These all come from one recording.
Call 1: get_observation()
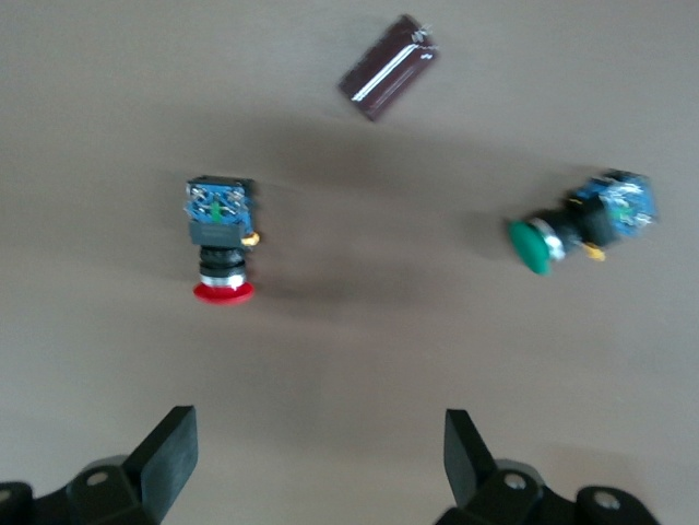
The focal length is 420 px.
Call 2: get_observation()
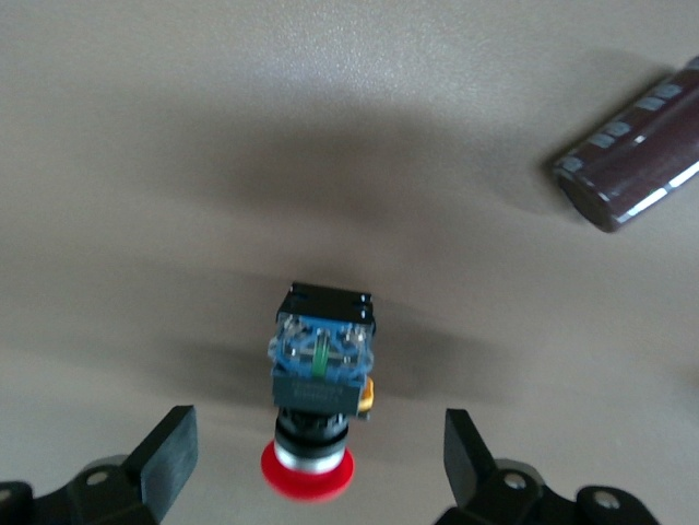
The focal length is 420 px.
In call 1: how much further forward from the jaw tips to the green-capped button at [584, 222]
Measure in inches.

4.0 inches

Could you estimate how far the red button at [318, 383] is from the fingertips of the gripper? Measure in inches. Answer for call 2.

0.9 inches

